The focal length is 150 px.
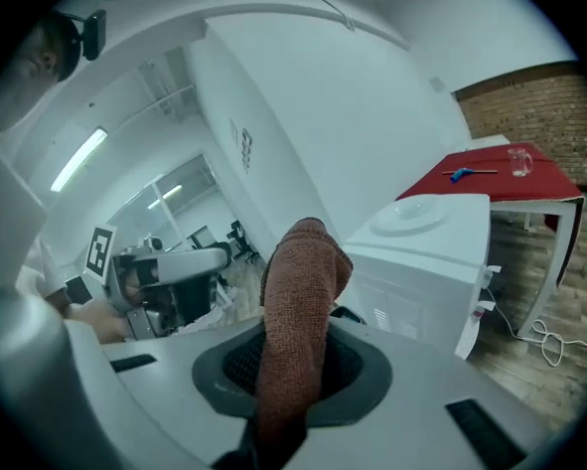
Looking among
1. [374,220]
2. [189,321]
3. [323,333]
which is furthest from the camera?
[374,220]

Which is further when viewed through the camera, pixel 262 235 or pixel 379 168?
pixel 262 235

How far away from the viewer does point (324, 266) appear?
92 millimetres

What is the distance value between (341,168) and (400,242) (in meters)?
0.430

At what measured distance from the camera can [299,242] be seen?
97 mm

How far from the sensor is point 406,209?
1.008 ft

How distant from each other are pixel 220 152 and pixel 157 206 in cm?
131.9

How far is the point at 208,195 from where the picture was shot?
4.751m

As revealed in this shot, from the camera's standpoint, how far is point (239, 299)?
226.4cm

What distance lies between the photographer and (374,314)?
0.355 meters

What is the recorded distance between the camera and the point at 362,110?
0.588 meters

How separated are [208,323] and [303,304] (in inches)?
102.63

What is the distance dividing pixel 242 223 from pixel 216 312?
1448 mm

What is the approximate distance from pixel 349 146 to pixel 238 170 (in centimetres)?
145.0

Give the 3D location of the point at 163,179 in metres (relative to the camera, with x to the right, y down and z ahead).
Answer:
(-2.050, -0.899, 1.877)

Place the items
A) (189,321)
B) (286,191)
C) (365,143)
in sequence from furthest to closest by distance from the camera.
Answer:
(286,191) → (365,143) → (189,321)

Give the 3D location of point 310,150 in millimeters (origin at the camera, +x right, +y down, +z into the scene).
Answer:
(61, -311, 513)

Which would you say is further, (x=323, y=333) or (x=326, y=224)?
(x=326, y=224)

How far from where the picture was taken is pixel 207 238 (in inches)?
196.52

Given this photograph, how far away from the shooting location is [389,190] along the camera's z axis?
66.3 centimetres

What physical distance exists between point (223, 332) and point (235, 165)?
6.249 ft

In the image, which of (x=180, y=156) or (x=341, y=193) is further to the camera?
(x=180, y=156)

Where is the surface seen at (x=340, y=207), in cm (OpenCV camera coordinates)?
(18.2, -10.9, 56.8)
